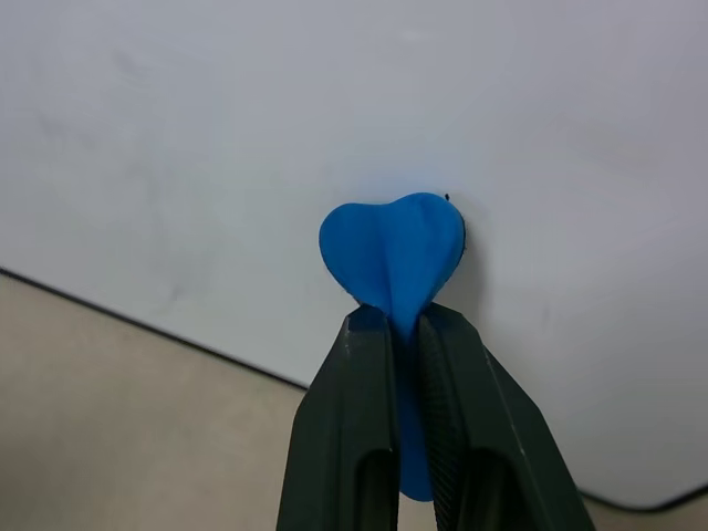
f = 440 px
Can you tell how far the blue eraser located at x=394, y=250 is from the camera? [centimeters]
Approximately 9.7 cm
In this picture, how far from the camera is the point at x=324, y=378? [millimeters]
Approximately 72 mm
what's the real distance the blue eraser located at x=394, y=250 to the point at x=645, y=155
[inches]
Approximately 2.1 in
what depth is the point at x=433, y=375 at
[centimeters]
Approximately 7.5 cm
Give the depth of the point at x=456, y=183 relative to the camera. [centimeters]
Approximately 10.2 cm
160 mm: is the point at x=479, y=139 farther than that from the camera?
No
